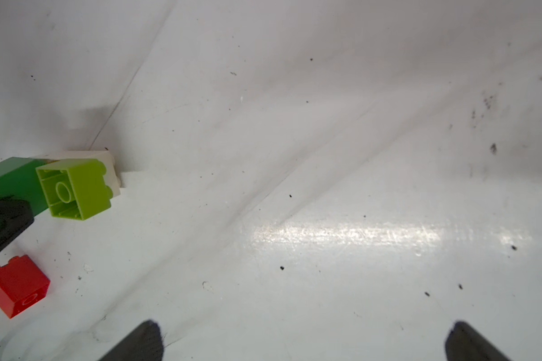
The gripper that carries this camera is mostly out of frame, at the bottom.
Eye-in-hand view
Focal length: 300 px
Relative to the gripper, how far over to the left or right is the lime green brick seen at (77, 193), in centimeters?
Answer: left: 13.9
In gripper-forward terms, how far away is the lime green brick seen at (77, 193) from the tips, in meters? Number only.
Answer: 0.095
